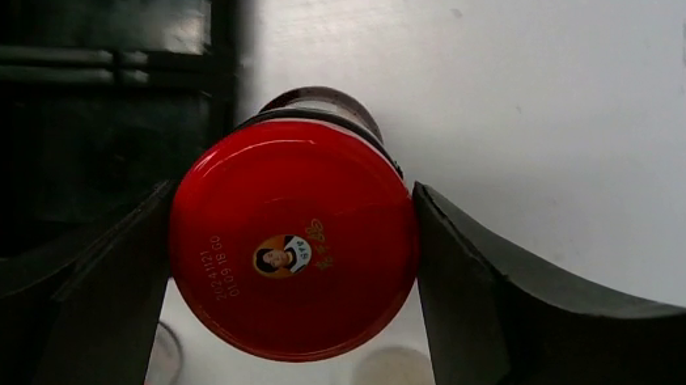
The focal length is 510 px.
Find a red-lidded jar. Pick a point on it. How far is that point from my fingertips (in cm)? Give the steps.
Where the fingertips would meet: at (295, 194), depth ≈ 14.9 cm
Red-lidded jar: at (295, 244), depth ≈ 12.9 cm
Ahead = object depth − fingertip depth = 12.9 − 14.9 = -2.0 cm
Right of the fingertips ≈ 0.1 cm
Down from the fingertips ≈ 1.0 cm
Straight-line distance = √(ahead² + right² + down²) = √((-2.0)² + 0.1² + 1.0²) = 2.2 cm
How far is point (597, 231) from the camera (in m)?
0.34
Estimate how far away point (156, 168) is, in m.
0.36
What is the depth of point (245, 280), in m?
0.13
